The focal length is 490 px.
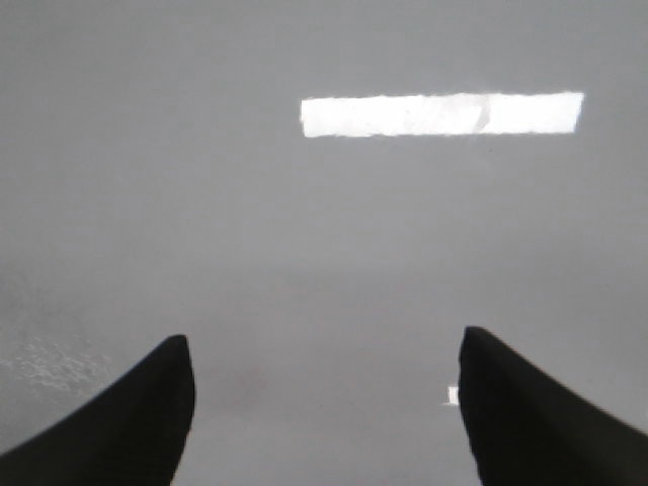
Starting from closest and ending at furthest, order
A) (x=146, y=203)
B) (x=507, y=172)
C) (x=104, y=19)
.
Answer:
(x=507, y=172) → (x=146, y=203) → (x=104, y=19)

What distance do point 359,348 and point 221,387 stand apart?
0.305ft

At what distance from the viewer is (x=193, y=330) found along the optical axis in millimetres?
328

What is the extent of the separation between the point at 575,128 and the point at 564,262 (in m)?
0.088

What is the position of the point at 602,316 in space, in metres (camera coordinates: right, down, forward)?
(0.166, 0.051, 0.302)

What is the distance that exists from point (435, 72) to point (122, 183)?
231 mm

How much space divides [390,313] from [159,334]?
153mm

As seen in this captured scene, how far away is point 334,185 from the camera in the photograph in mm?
334

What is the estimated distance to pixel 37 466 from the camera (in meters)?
0.066

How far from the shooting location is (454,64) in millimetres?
338

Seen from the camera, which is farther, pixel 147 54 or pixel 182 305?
pixel 147 54

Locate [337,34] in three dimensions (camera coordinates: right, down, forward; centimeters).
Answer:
(0.7, -13.9, 35.0)

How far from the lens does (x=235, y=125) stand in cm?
34.8

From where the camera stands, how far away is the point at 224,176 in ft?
1.125

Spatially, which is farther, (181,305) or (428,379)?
(181,305)

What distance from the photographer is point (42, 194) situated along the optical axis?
35.6cm

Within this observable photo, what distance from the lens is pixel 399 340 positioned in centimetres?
31.2

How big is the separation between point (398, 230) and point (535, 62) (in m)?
0.144

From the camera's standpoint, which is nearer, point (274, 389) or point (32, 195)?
point (274, 389)

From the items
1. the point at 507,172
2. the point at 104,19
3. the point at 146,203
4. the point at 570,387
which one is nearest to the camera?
the point at 570,387

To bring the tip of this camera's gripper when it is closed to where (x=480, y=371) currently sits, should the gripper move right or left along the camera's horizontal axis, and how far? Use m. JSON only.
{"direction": "right", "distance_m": 0.031}

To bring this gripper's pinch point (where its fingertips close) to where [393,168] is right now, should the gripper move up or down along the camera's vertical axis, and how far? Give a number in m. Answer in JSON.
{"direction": "up", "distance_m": 0.075}

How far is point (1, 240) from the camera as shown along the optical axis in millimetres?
355

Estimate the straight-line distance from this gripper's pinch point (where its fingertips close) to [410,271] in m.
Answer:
0.208

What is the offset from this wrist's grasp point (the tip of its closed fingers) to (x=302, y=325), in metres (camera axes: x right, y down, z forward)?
(-0.017, 0.028, 0.203)

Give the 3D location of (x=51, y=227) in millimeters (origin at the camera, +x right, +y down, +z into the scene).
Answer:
(-195, -4, 352)

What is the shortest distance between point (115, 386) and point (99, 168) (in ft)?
0.993
